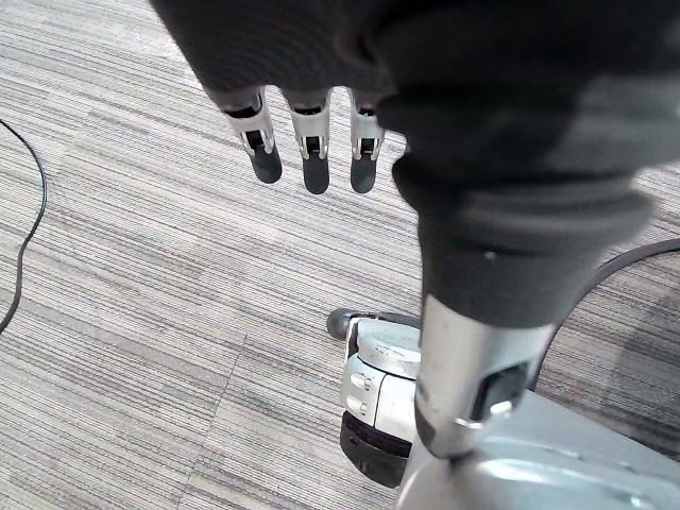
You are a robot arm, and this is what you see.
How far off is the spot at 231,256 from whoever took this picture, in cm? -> about 59.9 centimetres
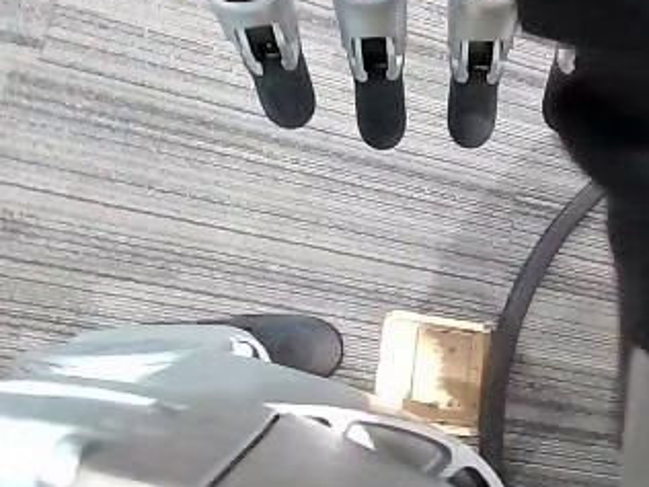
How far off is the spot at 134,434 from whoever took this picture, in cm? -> about 12.9 centimetres
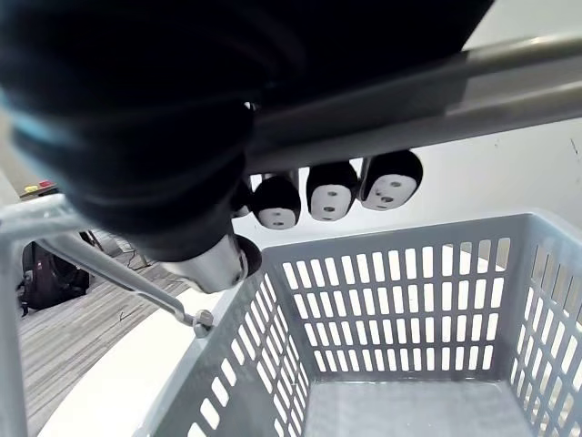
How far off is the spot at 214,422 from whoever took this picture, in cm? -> about 18.5 centimetres
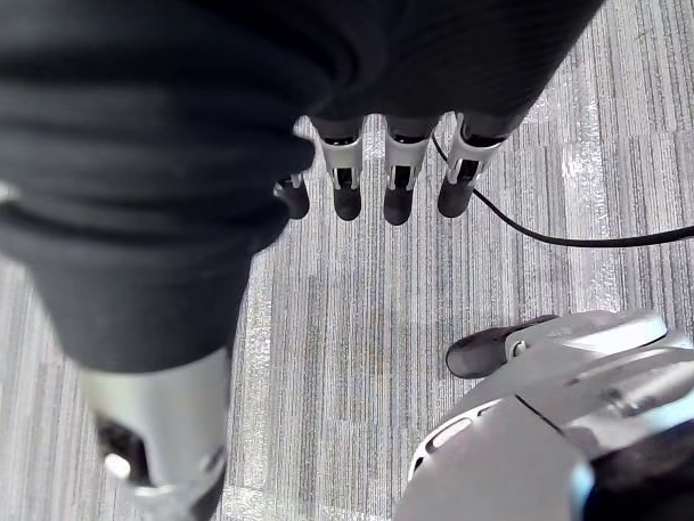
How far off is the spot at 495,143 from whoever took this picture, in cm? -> about 12.7 centimetres
